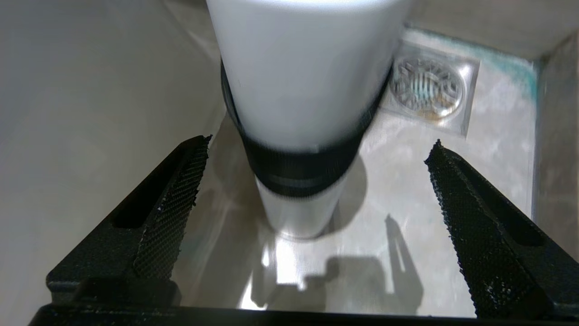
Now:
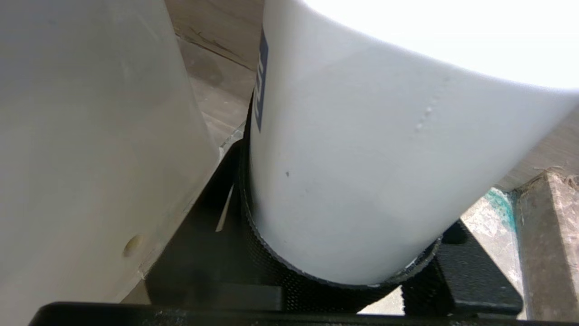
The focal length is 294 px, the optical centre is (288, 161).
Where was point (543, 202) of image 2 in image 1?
[568, 64]
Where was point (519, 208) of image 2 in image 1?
[544, 77]
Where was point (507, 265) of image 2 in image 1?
[521, 137]
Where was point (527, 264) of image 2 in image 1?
[542, 133]
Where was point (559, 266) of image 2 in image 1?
[569, 129]
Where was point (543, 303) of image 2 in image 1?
[550, 165]
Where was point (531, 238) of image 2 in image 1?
[551, 106]
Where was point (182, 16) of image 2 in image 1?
out of view
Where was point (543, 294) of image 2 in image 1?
[551, 158]
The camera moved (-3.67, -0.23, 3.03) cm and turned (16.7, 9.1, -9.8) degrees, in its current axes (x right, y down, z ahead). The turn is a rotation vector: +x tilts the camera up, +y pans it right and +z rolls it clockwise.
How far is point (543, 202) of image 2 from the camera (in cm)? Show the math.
In image 1: (568, 64)
Lens distortion: small
Without the rotation = (568, 64) rotated by (-16.7, -9.1, 9.8) degrees = (488, 196)
Shift in x = 488 - 543 = -55 px
Pixels from centre = 488 - 288 = 200 px
Depth = (focal length * move right - pixels from centre * move ahead) / shift = (294 * (-3.67) - 200 * 3.03) / (-55) = (-1078.98 - 606) / (-55) = -1684.98 / (-55) = 30.6 cm
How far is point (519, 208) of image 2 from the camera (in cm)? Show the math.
In image 1: (544, 77)
Lens distortion: small
Without the rotation = (544, 77) rotated by (-16.7, -9.1, 9.8) degrees = (470, 204)
Shift in x = 470 - 519 = -49 px
Pixels from centre = 470 - 288 = 182 px
Depth = (focal length * move right - pixels from centre * move ahead) / shift = (294 * (-3.67) - 182 * 3.03) / (-49) = (-1078.98 - 551.46) / (-49) = -1630.44 / (-49) = 33.3 cm
